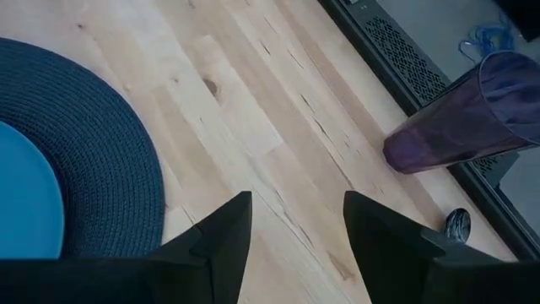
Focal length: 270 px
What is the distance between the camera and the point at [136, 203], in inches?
11.2 in
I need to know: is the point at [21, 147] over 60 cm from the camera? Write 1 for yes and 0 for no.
0
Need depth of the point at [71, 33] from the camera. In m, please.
0.329 m
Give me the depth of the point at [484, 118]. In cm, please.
22.7 cm
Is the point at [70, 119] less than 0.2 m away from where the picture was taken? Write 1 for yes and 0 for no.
0
